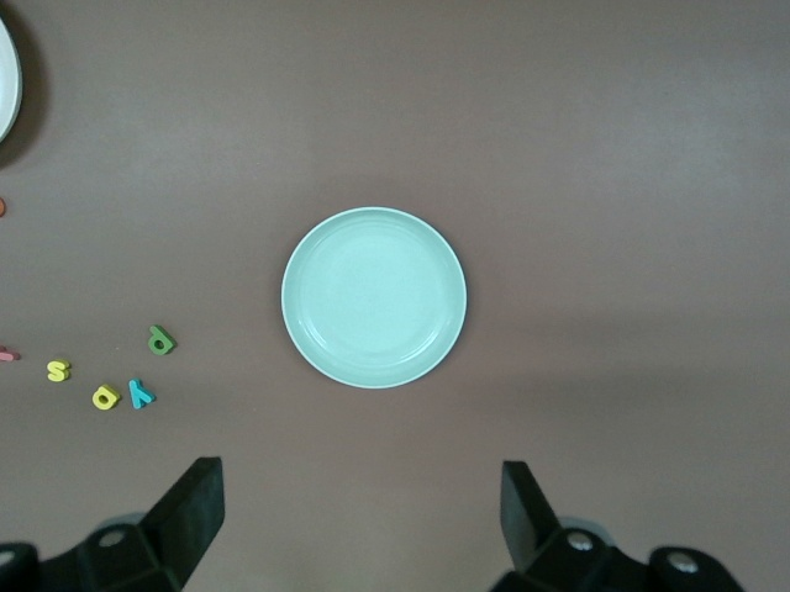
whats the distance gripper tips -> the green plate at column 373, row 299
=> 37.1 cm
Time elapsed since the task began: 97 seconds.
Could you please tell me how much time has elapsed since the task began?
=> 97 seconds have elapsed since the task began.
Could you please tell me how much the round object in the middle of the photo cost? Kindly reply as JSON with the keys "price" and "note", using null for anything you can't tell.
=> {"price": null, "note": "The price can't be told from the photo."}
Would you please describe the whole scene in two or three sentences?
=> A turquoise plate sits in the middle of a plain brownish-grey surface, with several small, colourful letter-shaped pieces to its left. Part of a pale round object shows at the upper left edge. Two black gripper fingers reach in from the bottom of the view.
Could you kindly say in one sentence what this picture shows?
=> The picture shows a turquoise plate and some small colourful letters on a brownish-grey surface, with a black gripper at the bottom.
